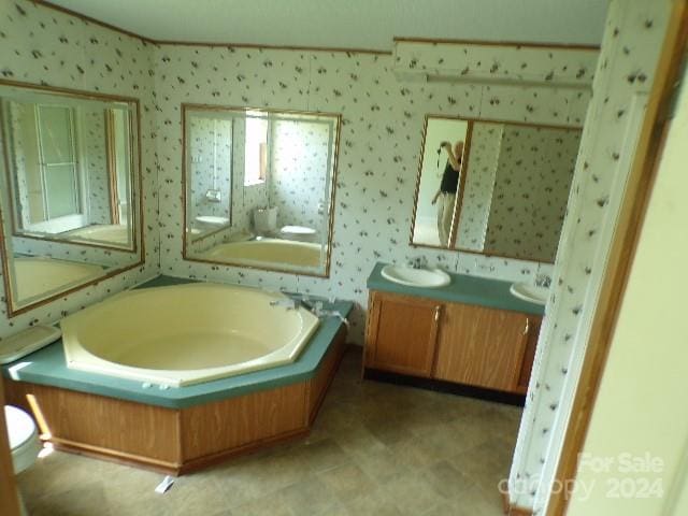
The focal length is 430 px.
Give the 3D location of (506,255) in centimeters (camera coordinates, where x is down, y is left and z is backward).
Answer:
(-2, -116, -309)

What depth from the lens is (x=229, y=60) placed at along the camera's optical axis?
3129 mm

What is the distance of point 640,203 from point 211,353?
9.79ft

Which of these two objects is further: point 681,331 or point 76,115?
point 76,115

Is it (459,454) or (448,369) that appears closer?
(459,454)

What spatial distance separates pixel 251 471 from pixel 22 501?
0.97 metres

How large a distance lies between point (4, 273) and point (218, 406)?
1355 millimetres

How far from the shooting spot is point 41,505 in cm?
194

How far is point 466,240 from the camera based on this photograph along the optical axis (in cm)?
313

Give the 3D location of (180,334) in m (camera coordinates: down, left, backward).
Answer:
(0.59, 1.27, -3.33)

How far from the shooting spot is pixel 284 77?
3096mm

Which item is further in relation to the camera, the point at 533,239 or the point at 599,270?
the point at 533,239

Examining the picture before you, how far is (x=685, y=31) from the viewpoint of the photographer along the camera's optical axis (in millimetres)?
551

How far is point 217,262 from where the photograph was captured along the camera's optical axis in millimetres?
3566

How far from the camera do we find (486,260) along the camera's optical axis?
3.13 meters

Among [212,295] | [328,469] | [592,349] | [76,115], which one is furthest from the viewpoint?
[212,295]

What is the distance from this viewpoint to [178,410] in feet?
6.87

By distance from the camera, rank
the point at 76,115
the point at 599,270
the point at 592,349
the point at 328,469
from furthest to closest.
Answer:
the point at 76,115
the point at 328,469
the point at 599,270
the point at 592,349

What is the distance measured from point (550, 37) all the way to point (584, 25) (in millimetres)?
271

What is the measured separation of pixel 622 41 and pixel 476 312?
1705mm

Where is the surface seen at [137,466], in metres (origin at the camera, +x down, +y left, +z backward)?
(1.06, 1.06, -2.21)

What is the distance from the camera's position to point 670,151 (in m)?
0.53

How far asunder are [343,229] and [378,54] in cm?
125
